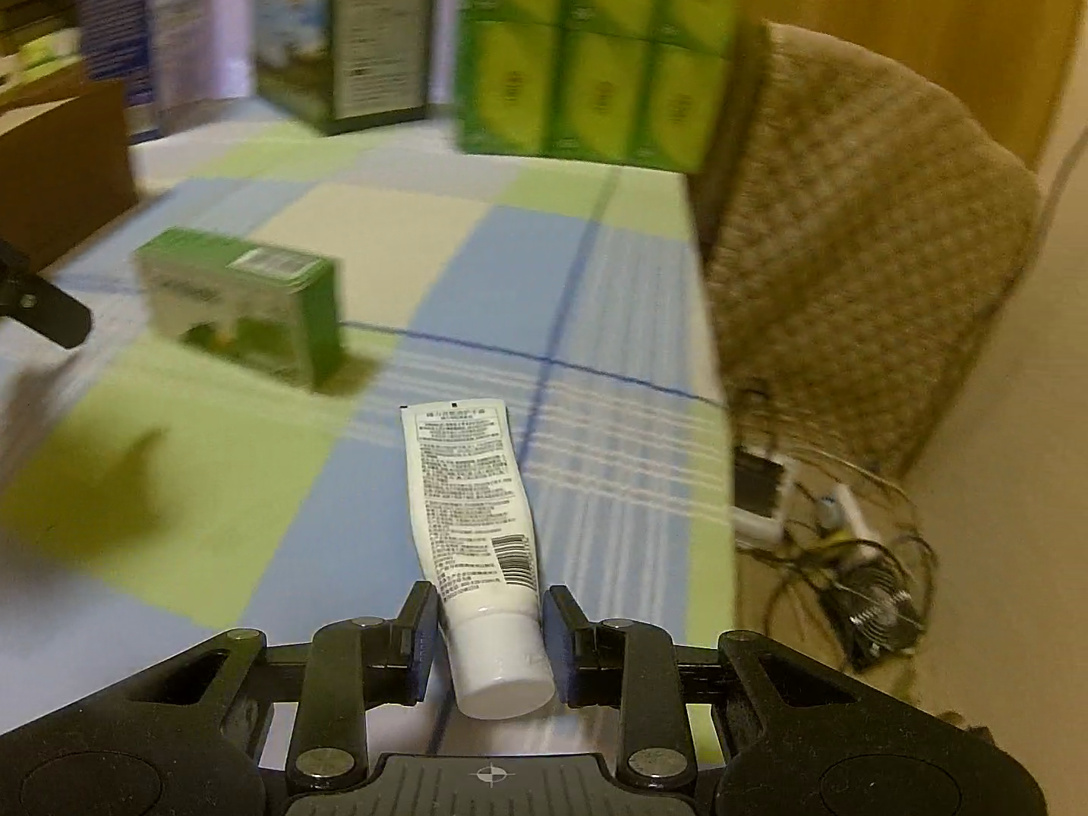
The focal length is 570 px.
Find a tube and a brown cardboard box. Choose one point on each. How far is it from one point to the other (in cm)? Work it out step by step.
Tube: at (473, 528), depth ≈ 15.9 cm
Brown cardboard box: at (55, 179), depth ≈ 29.4 cm
Difference in the image plane ≈ 39.5 cm
Depth difference = 29.4 − 15.9 = 13.5 cm
Straight-line distance = √(difference in the image plane² + depth difference²) = √(39.5² + 13.5²) = 41.7 cm
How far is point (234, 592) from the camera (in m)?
0.185
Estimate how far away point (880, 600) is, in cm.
51.9
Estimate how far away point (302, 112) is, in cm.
50.0
